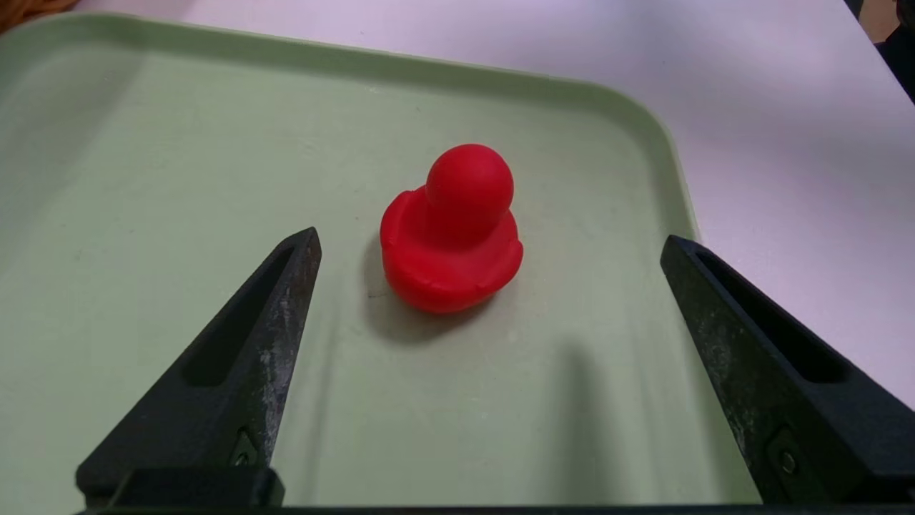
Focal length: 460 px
Does moving the green tray at pixel (179, 179) to the image centre require decreasing its x-coordinate?
Options: no | yes
-> no
If you had to point to where the green tray at pixel (179, 179) is, would you point left or right of centre?
Options: right | left
-> left
